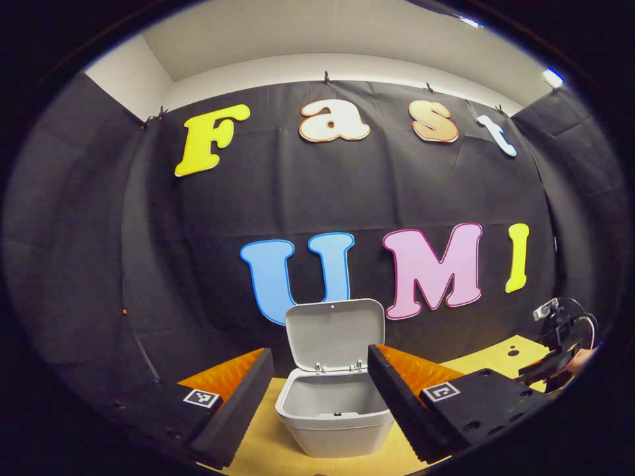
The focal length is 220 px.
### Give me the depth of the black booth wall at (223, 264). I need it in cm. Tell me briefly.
Close to 59.4cm.

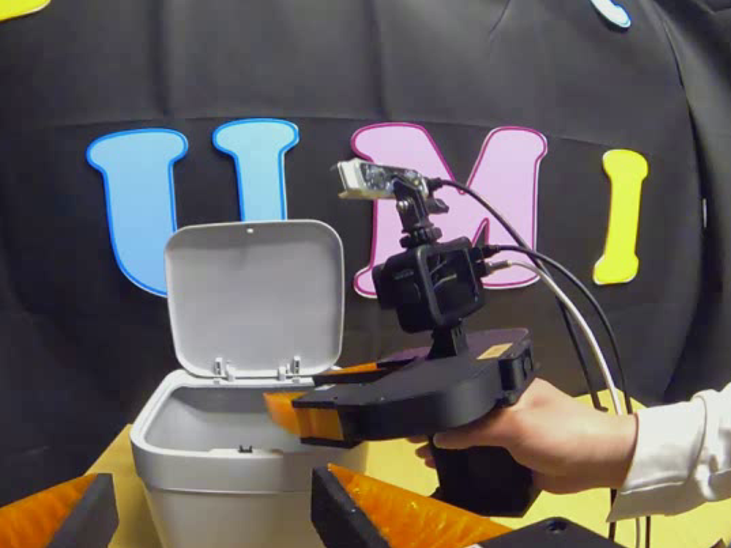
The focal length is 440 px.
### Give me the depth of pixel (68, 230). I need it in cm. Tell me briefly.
Close to 56.9cm.

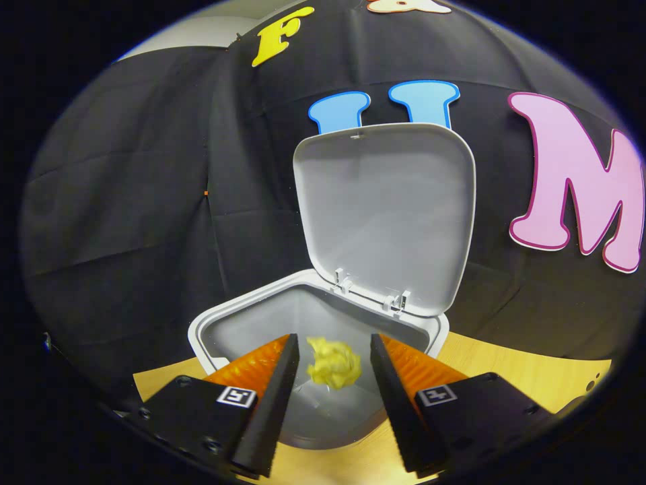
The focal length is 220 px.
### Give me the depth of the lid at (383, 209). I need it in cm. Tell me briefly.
Close to 18.0cm.

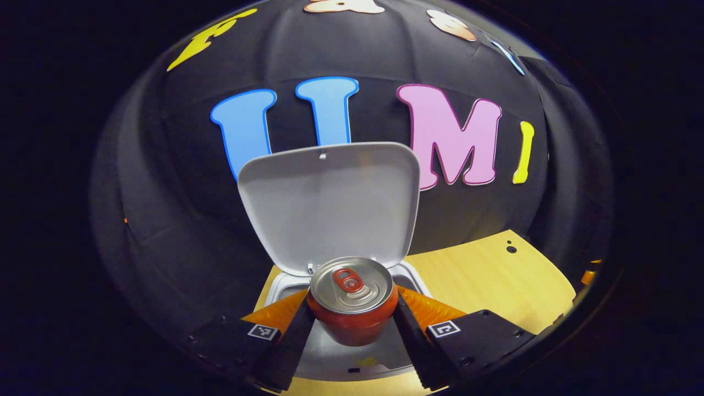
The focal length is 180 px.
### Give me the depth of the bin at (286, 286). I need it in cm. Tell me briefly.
Close to 22.7cm.

